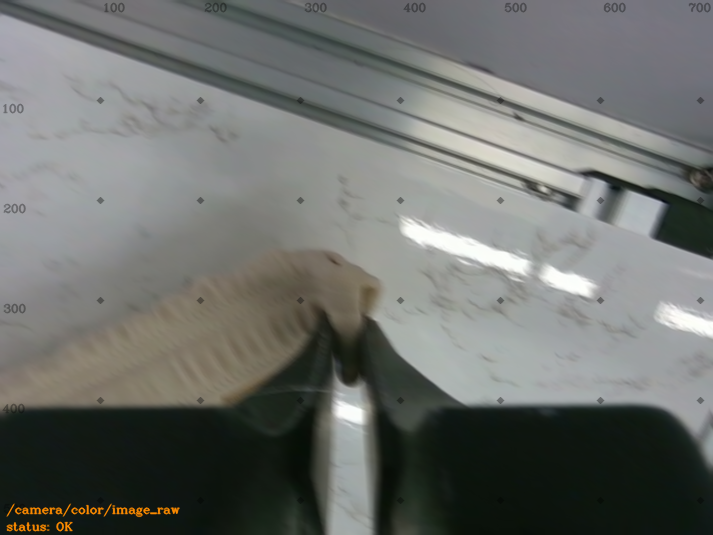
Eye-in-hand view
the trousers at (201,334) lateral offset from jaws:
Left by 0.06 metres.
